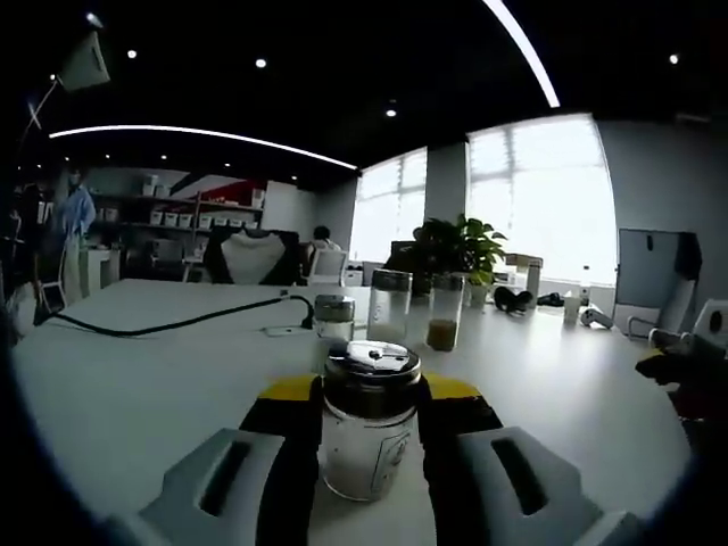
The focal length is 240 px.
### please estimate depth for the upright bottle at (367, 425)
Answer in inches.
3.4 in.

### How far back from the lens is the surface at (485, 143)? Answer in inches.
93.1 in.

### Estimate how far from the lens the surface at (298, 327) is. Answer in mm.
417 mm.

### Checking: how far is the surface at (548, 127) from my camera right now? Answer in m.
1.698 m.

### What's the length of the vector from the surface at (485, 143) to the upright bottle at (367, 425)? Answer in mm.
3111 mm.

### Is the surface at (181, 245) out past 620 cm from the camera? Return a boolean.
False

